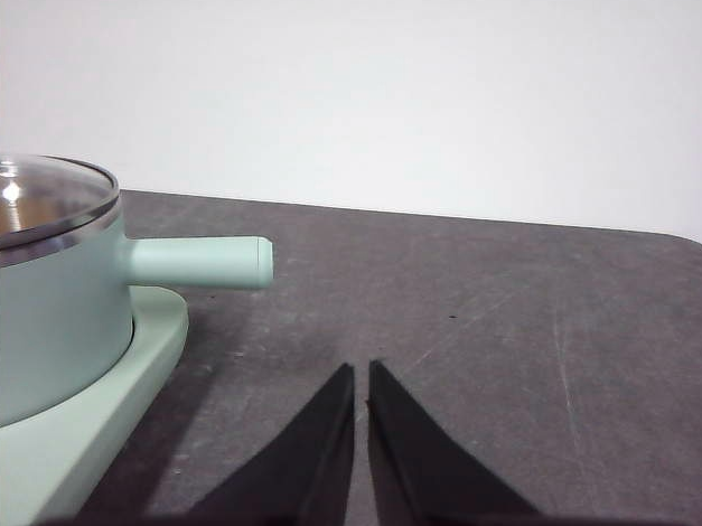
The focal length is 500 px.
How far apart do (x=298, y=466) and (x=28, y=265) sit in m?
0.200

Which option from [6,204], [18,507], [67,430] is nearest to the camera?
[18,507]

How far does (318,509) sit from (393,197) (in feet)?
2.192

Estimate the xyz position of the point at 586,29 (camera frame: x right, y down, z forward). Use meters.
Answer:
(0.290, -0.289, 0.619)

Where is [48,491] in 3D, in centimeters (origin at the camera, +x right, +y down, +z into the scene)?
(-12.4, 9.4, 21.0)

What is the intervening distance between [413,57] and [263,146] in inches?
9.25

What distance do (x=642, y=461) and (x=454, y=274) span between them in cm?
27.2

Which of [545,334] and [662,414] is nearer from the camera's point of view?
[662,414]

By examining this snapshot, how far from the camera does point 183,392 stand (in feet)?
1.165

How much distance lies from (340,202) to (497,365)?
1.298 ft

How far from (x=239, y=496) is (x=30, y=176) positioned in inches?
11.94

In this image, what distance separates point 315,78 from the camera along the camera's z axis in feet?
2.192

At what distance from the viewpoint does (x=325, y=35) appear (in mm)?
646

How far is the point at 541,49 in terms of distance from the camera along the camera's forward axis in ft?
2.077

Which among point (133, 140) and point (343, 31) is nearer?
point (343, 31)

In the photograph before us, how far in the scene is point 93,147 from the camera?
28.68 inches

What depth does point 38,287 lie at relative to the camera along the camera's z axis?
23.1cm

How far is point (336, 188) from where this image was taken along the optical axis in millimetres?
728

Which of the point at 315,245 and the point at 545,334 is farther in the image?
the point at 315,245

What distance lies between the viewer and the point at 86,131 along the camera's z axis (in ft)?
2.360

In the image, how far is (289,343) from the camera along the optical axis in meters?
0.417

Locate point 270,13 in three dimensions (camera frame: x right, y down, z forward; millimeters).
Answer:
(-102, -315, 639)

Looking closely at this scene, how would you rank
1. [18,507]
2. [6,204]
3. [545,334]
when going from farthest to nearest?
[545,334]
[6,204]
[18,507]
